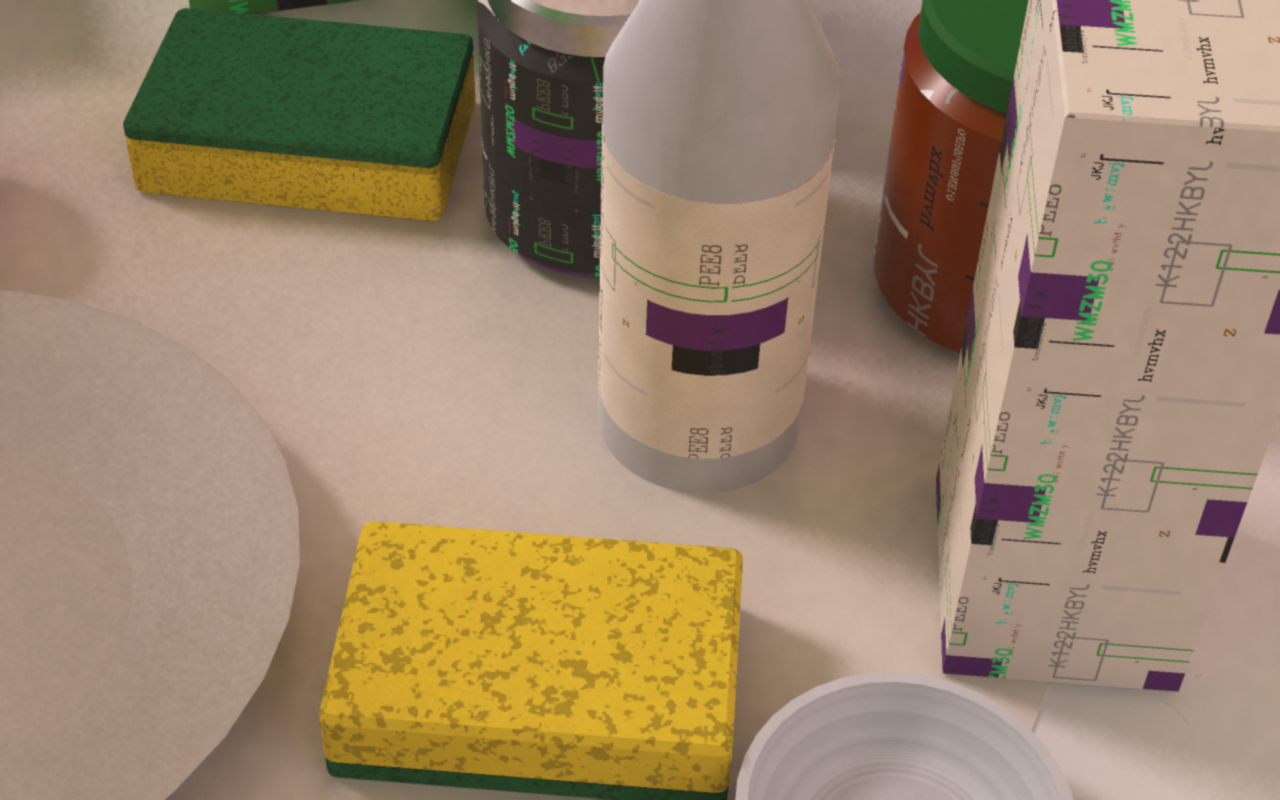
> Tell me how far into the scene the spot at pixel (1081, 516) sits, measured from the camera. [millimetres]
499 mm
> How much greater is the camera distance to the spot at pixel (177, 176) than to the spot at pixel (13, 784) (millimetres)?
161 mm
> Which is at a greater distance from the camera, the sponge at (535, 664) or the spot at pixel (1269, 318)?
the sponge at (535, 664)
> The spot at pixel (833, 277): how much farther than the spot at pixel (1173, 588) (millimetres)?
144 mm
> Does the gap between the lens and the spot at pixel (662, 745) exceed 930 mm?
nope
> Now find how far the spot at pixel (833, 277) is from the spot at pixel (662, 745). [millimetres]
210 mm
> distance from the sponge at (535, 664) to the spot at pixel (1081, 516) (millimetres)?
142 mm
